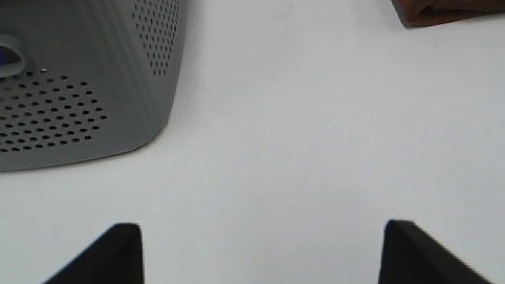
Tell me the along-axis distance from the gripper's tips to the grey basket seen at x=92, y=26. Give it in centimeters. It's 25.8 centimeters.
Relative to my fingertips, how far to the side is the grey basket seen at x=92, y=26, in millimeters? It comes to 112 millimeters to the left.
